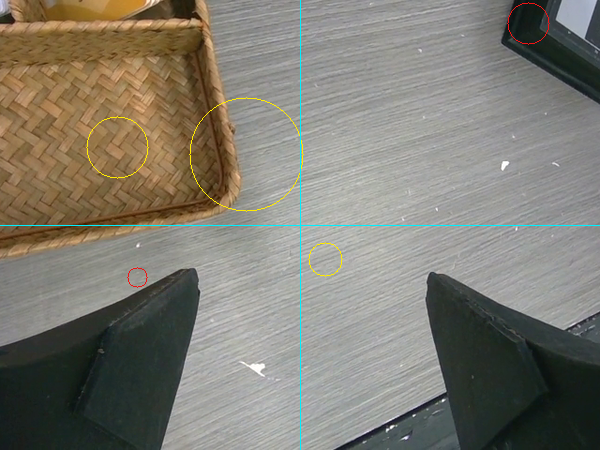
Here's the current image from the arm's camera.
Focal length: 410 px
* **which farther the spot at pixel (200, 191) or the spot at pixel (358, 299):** spot at pixel (358, 299)
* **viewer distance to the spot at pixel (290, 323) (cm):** 32
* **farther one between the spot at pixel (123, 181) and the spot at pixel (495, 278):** spot at pixel (495, 278)
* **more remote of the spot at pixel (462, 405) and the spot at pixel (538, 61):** spot at pixel (538, 61)
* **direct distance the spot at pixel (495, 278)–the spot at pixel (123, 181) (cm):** 33
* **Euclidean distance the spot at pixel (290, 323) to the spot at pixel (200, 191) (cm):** 12
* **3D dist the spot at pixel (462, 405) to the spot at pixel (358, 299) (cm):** 22
